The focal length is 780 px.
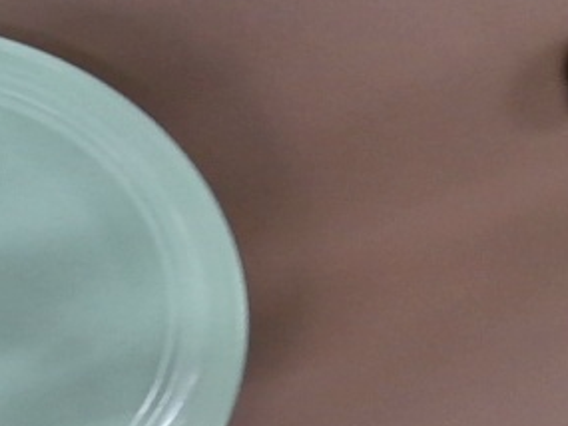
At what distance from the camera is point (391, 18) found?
0.260 metres

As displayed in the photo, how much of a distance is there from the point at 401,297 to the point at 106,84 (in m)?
0.136

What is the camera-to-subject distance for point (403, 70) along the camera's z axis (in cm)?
26.7

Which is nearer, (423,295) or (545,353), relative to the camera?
(423,295)

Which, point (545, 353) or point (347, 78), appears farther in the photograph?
point (545, 353)

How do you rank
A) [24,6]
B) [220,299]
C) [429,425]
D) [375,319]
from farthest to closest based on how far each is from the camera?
[429,425] > [375,319] > [220,299] > [24,6]

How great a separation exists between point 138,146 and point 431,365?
0.505 ft

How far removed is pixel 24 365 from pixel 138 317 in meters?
0.041

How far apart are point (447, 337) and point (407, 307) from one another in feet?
0.079

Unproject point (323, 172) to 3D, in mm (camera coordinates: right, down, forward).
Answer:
(13, -14, 270)

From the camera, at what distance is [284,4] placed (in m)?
0.246

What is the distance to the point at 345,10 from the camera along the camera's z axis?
25.4 centimetres

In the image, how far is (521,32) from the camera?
27.7cm

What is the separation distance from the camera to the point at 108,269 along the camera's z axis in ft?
0.812

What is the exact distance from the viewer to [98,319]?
0.252 metres

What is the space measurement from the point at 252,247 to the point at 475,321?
100 mm

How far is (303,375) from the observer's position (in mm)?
294

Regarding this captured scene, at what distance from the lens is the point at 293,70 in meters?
0.254

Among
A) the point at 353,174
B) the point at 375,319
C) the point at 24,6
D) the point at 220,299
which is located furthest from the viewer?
the point at 375,319

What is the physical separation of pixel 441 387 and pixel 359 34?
14.7 cm

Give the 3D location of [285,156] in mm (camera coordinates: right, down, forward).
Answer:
(0, -19, 263)

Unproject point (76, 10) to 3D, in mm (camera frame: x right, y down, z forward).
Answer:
(-61, -60, 226)
